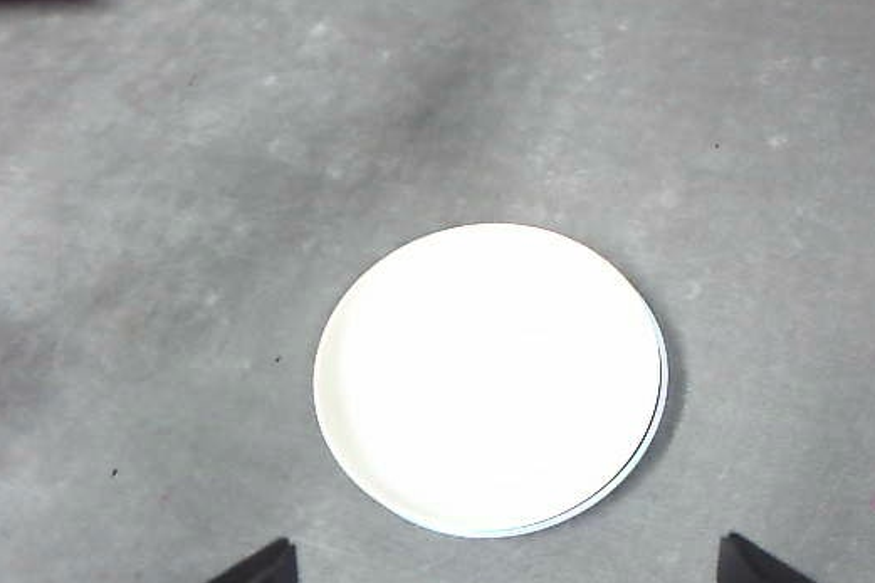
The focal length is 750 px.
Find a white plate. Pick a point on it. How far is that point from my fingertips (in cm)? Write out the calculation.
Where the fingertips would meet: pixel (513, 561), depth ≈ 12.3 cm
White plate: pixel (484, 377), depth ≈ 46.8 cm
Ahead = object depth - fingertip depth = 46.8 - 12.3 = 34.5 cm
Right of the fingertips ≈ -1.5 cm
Down from the fingertips ≈ -3.1 cm
Distance = sqrt(ahead^2 + right^2 + down^2) = sqrt(34.5^2 + (-1.5)^2 + (-3.1)^2) = 34.7 cm
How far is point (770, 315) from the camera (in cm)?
46.7
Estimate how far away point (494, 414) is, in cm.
45.6
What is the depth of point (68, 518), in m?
0.471
